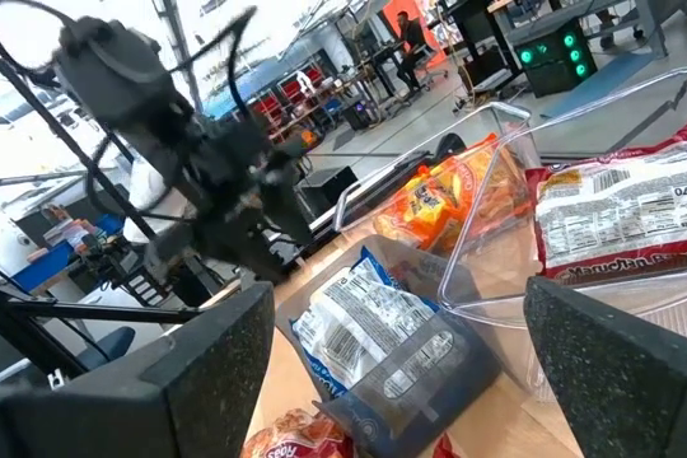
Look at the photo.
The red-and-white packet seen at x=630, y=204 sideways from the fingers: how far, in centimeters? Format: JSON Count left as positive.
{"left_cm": -17.9}
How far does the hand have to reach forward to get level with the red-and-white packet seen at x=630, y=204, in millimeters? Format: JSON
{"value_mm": 181}
